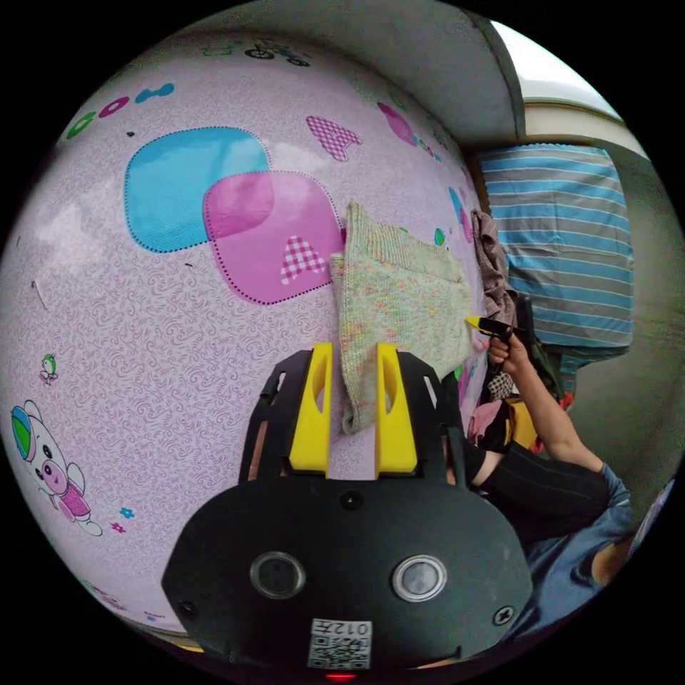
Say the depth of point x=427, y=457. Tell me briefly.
From the viewpoint of this photo, point x=427, y=457 is 2.5 inches away.

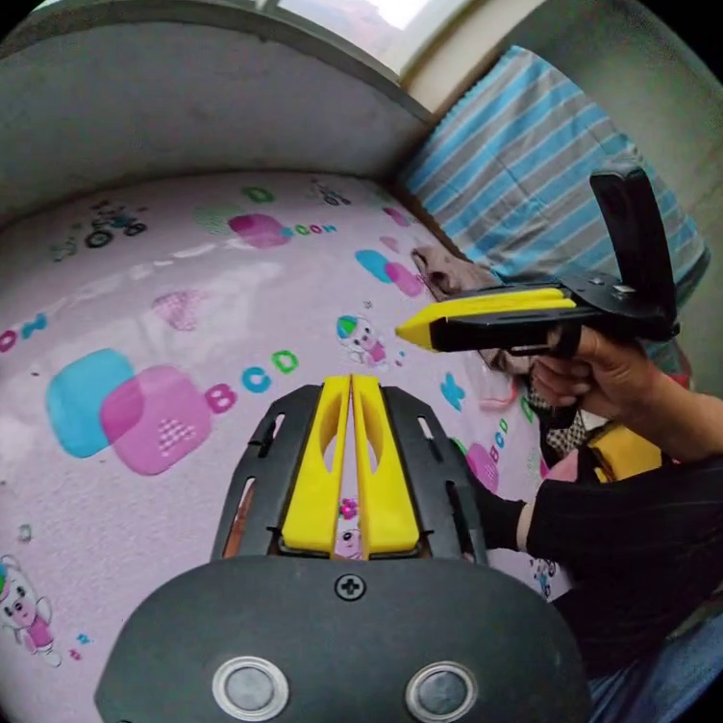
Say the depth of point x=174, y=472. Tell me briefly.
From the viewpoint of this photo, point x=174, y=472 is 9.1 inches away.

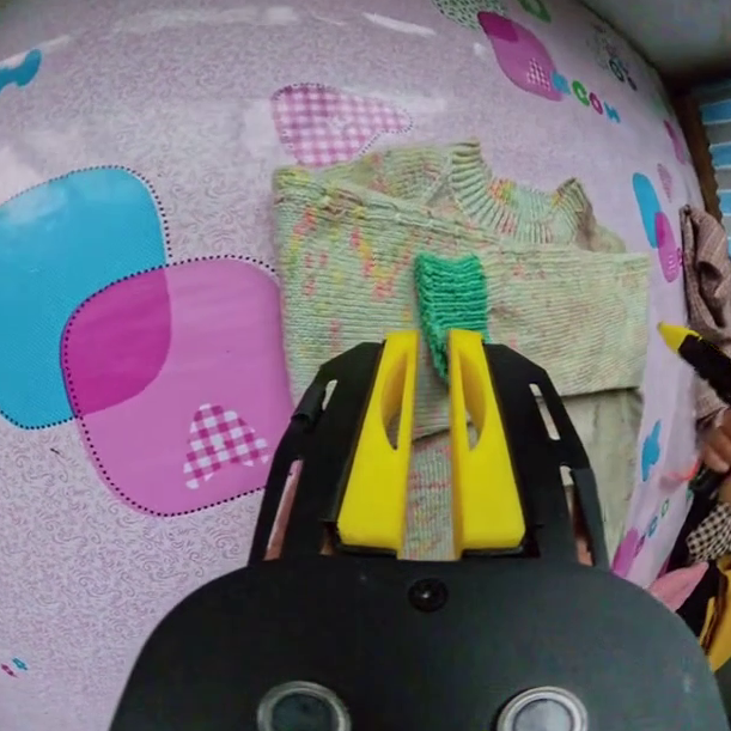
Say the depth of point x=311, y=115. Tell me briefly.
From the viewpoint of this photo, point x=311, y=115 is 6.5 inches away.

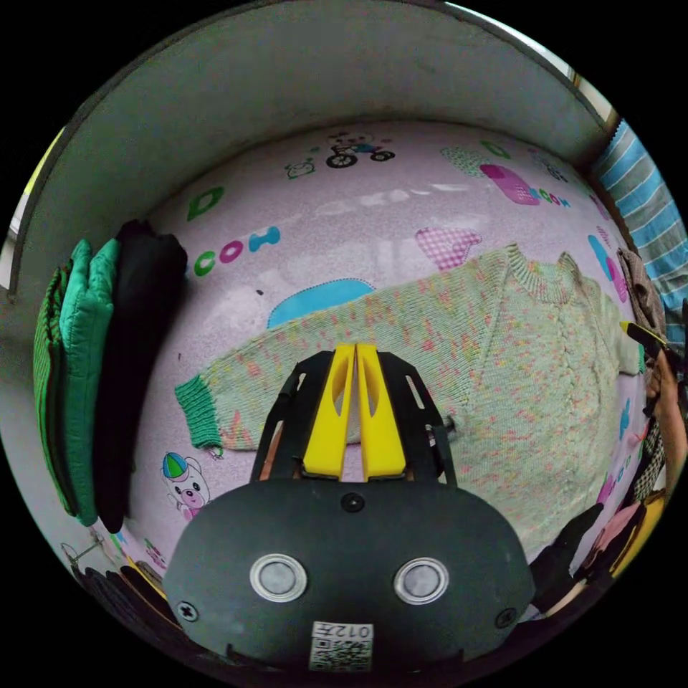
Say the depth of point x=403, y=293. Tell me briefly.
From the viewpoint of this photo, point x=403, y=293 is 7.6 inches away.

